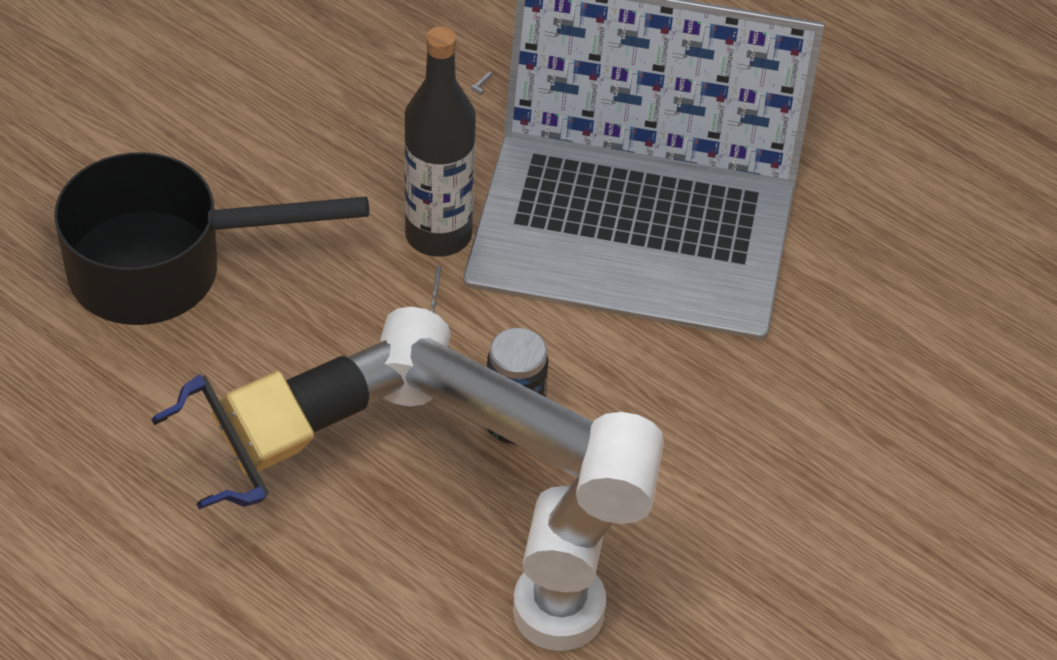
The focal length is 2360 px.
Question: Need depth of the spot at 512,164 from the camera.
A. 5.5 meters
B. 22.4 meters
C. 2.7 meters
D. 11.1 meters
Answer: C. 2.7 meters

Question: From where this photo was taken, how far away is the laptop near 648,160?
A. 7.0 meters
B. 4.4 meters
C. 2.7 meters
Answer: C. 2.7 meters

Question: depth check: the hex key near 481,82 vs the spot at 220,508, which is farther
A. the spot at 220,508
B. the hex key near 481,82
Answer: B. the hex key near 481,82

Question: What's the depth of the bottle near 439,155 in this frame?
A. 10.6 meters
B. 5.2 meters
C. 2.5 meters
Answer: C. 2.5 meters

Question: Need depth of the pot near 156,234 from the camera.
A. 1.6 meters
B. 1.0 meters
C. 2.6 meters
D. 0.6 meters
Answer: C. 2.6 meters

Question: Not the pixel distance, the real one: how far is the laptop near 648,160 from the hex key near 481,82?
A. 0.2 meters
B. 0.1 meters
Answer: A. 0.2 meters

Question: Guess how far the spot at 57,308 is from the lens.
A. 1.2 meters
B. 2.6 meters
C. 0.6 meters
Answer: B. 2.6 meters

